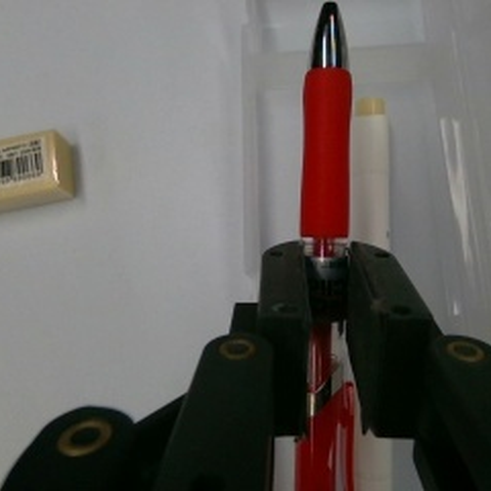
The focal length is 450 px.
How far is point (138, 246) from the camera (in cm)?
15.6
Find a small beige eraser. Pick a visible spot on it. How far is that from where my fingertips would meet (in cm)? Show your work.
Where the fingertips would meet: at (314, 271), depth ≈ 11.2 cm
Small beige eraser: at (19, 166), depth ≈ 15.2 cm
Forward = object depth - fingertip depth = 15.2 - 11.2 = 4.0 cm
Right of the fingertips ≈ -9.8 cm
Down from the fingertips ≈ -3.4 cm
Straight-line distance = sqrt(forward^2 + right^2 + down^2) = sqrt(4.0^2 + (-9.8)^2 + (-3.4)^2) = 11.1 cm
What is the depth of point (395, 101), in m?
0.16
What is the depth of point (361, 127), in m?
0.16
